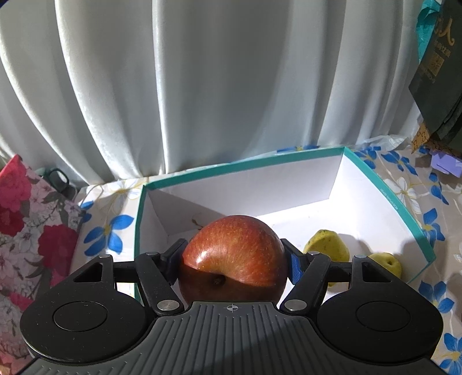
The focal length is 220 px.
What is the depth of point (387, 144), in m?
0.455
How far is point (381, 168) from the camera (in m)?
0.395
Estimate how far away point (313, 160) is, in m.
0.282
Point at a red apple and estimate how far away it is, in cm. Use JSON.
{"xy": [234, 261], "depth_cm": 10.0}
